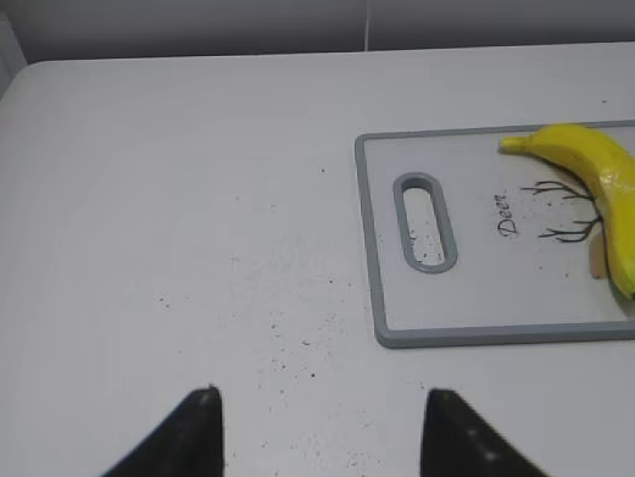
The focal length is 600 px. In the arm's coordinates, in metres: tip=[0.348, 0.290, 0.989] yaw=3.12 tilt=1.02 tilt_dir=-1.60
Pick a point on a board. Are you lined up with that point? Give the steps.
Board: at (491, 319)
Going straight down, the gripper lands: below the image
Gap right in the image ≈ 0.123 m
Gap up in the image ≈ 0.186 m
Image right, in the arm's axes = (cos(yaw), sin(yaw)) = (cos(3.12), sin(3.12)) = (-1.000, 0.022)
Image up, in the arm's axes = (-sin(yaw), cos(yaw)) = (-0.022, -1.000)
Move = gap right × image right + gap up × image up = 0.123 × (-1.000, 0.022) + 0.186 × (-0.022, -1.000) = (-0.127, -0.183) m
Target = tip + move = (0.348, 0.290) + (-0.127, -0.183) = (0.221, 0.107) m
Length of the move = √((-0.127)² + (-0.183)²) = 0.223 m
Lined up (within 0.02 m)? 0.223 ≥ 0.02, so no
